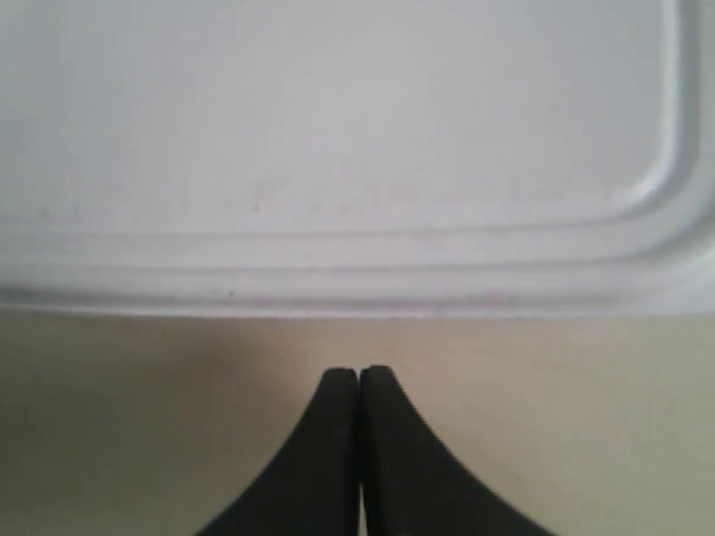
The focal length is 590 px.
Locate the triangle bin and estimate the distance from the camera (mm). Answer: I'd need a view that shows the triangle bin, and this one doesn't.
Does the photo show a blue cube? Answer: no
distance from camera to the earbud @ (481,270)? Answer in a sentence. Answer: The camera can't see the earbud from here.
What depth does the camera see the white container @ (328,140) at? Answer in a sentence. Answer: It's roughly 178 millimetres from the lens.
